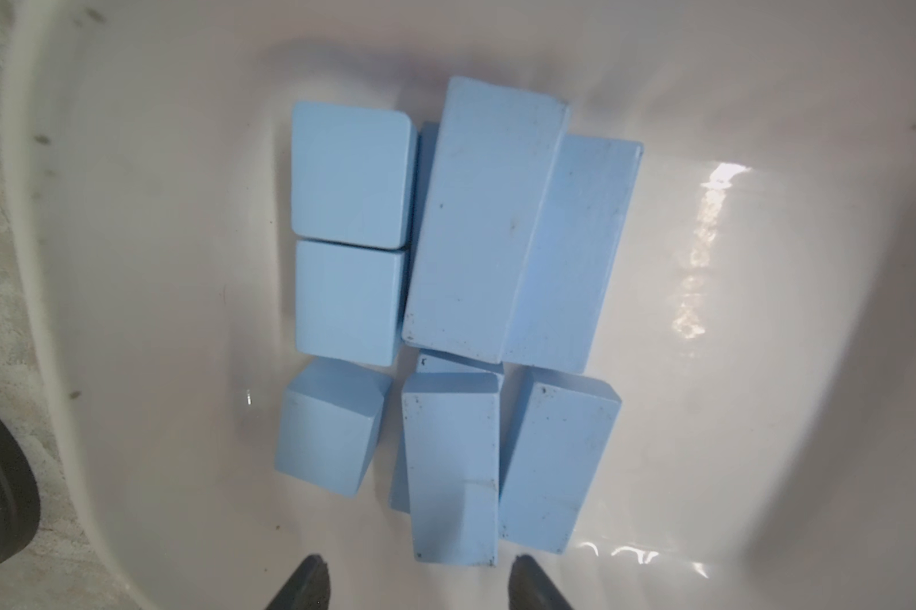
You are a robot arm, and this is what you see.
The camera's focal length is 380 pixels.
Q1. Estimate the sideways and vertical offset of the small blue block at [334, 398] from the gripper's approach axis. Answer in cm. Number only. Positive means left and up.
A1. (2.6, 2.3)

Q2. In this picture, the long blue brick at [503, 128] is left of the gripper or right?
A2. right

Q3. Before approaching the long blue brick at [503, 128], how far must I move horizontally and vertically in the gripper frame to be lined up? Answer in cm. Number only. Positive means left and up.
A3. (-1.9, 9.1)

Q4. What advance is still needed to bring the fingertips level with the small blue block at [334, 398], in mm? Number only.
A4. 36

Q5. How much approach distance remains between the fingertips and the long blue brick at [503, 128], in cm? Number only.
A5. 4.0

